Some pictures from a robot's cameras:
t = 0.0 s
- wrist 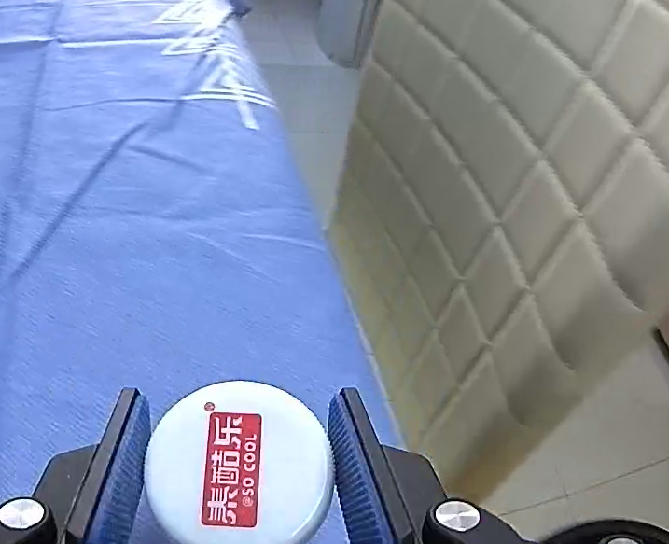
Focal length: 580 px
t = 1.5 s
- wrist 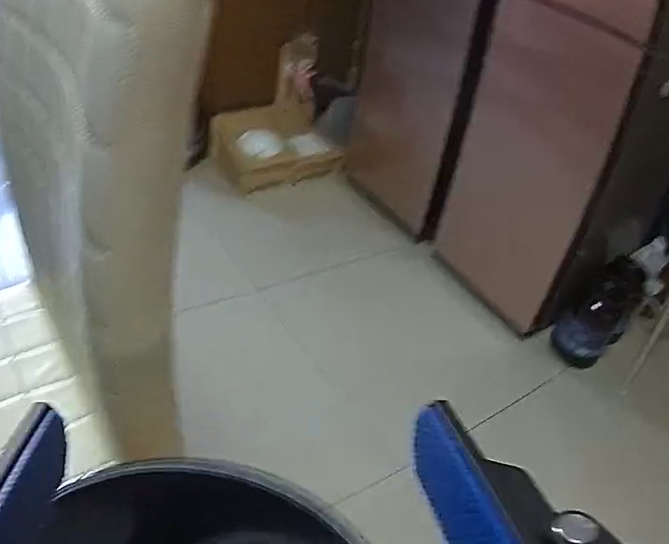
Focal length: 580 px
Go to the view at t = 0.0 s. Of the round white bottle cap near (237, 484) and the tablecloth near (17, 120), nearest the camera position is the round white bottle cap.
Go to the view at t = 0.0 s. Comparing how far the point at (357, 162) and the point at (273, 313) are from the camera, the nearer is the point at (273, 313).
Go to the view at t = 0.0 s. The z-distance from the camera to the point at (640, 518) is 1067 millimeters.
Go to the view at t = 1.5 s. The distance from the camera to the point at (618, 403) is 1363 millimeters.
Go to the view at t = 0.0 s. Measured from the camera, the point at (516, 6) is 378 millimeters away.
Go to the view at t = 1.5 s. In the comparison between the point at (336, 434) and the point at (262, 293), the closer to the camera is the point at (336, 434).
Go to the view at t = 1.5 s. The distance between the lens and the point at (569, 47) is 1114 millimeters.
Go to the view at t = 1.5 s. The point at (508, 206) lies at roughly 1404 millimeters from the camera.
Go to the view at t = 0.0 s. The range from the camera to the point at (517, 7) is 378 millimeters.
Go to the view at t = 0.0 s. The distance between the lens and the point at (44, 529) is 69 millimeters.
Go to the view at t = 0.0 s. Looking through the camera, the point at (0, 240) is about 232 millimeters away.
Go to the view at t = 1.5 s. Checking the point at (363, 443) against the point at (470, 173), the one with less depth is the point at (363, 443).
